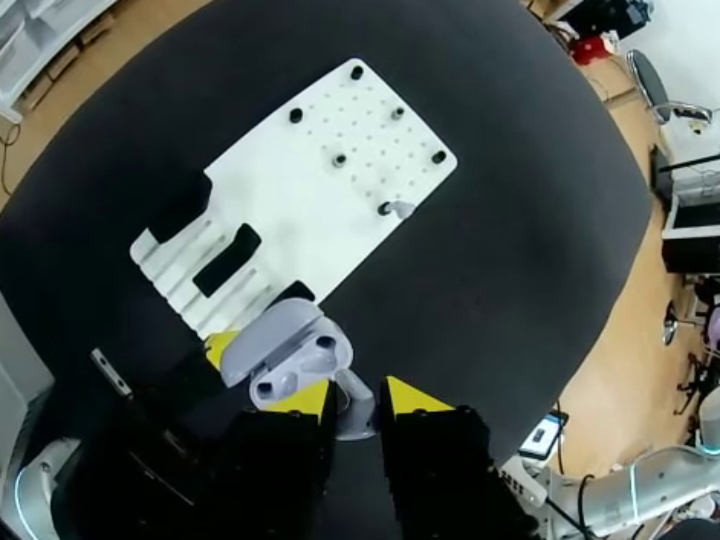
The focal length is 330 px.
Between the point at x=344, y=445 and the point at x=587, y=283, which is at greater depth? point at x=587, y=283
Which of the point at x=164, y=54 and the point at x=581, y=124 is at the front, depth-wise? point at x=164, y=54
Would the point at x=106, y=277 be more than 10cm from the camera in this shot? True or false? true
